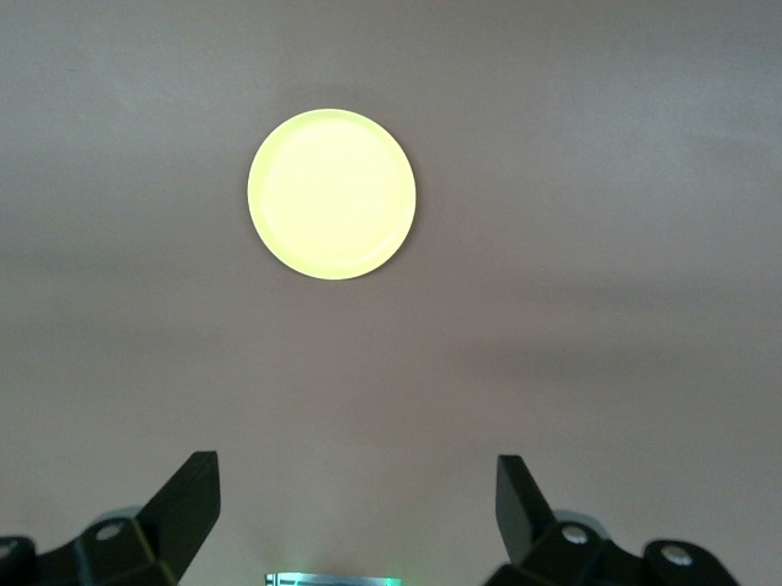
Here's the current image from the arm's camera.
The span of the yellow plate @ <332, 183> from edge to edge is 18 cm.
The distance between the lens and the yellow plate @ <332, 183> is 53 cm.
